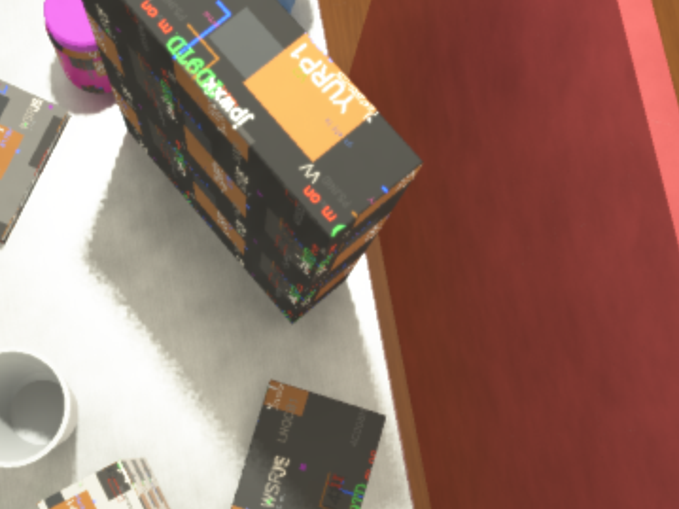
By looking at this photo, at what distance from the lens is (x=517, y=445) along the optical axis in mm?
979

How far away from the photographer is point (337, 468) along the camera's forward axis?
695 mm

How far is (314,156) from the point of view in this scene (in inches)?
17.82

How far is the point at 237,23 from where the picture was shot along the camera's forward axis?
461 mm

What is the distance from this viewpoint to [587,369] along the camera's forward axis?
0.765 metres

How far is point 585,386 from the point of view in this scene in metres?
0.774

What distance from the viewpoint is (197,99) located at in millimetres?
474
